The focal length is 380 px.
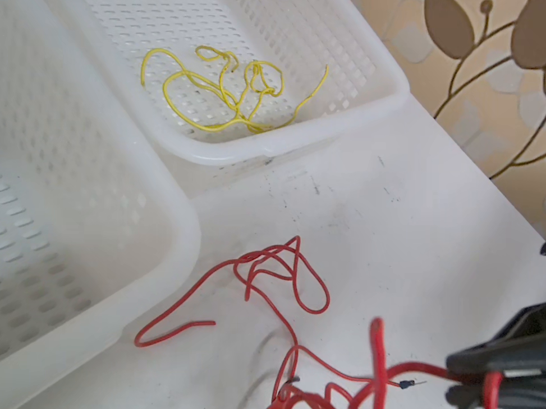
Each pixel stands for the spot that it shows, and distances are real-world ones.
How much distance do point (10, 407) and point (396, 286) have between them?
12.56 inches

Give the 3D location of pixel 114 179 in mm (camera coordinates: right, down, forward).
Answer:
(-87, -12, 227)

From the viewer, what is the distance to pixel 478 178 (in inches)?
21.09

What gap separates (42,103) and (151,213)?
104 mm

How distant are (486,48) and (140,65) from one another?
18.83 inches

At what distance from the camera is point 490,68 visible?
0.56 m

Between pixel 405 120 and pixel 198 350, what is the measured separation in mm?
417

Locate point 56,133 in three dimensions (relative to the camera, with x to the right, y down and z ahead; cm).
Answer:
(-12.8, -3.8, 25.2)

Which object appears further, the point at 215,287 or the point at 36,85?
the point at 215,287

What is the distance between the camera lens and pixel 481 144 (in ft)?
1.98

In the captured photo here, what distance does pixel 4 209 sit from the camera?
0.28 m

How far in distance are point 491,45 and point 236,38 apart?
37.1 cm

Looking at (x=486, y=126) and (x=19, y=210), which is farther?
(x=486, y=126)

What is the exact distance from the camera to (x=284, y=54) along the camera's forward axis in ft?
1.49

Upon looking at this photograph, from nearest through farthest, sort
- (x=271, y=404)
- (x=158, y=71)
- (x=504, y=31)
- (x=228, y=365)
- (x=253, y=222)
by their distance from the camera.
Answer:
(x=271, y=404)
(x=228, y=365)
(x=253, y=222)
(x=158, y=71)
(x=504, y=31)

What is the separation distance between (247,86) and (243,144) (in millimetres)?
180

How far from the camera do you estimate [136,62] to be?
391 millimetres

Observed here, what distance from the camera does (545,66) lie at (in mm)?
510

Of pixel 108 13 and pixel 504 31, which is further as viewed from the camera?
pixel 504 31

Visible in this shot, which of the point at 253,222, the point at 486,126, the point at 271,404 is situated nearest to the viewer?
the point at 271,404

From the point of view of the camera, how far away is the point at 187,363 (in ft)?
0.86

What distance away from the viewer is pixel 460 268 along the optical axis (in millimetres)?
420

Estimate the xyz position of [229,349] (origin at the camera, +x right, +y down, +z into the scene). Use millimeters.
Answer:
(-32, 103, 279)
